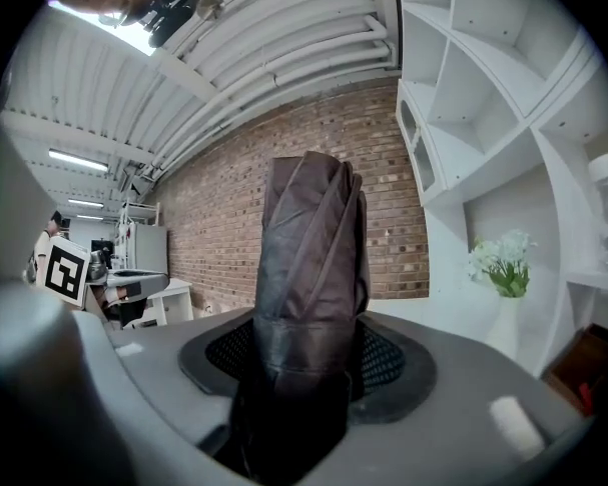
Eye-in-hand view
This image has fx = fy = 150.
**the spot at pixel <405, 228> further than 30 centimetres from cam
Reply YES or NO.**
YES.

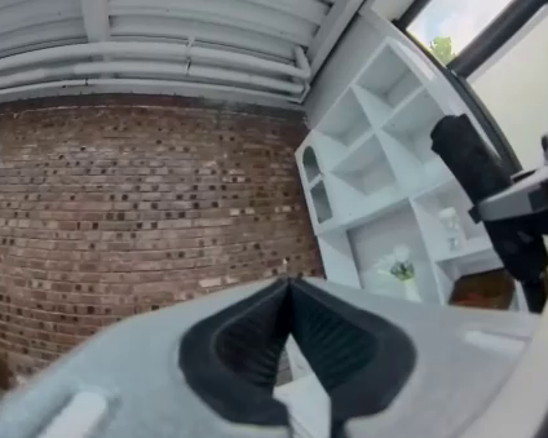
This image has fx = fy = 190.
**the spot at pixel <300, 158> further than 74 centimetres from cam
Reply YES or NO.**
YES.

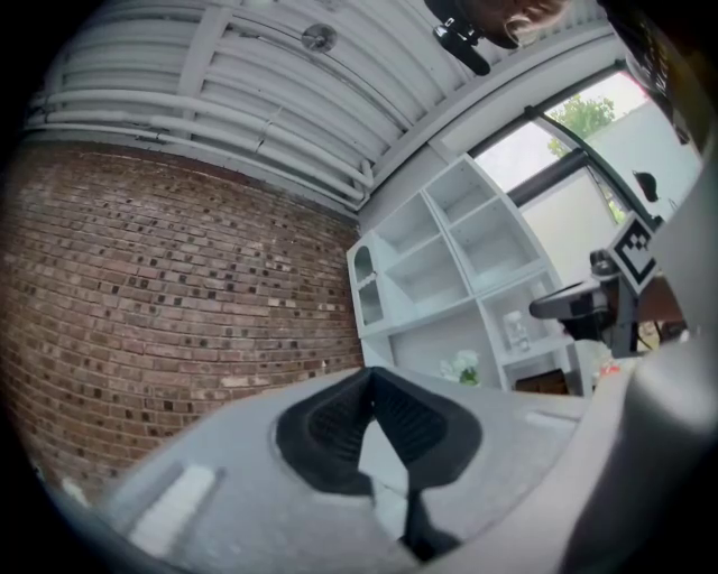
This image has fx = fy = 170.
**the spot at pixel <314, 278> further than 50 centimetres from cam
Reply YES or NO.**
YES.

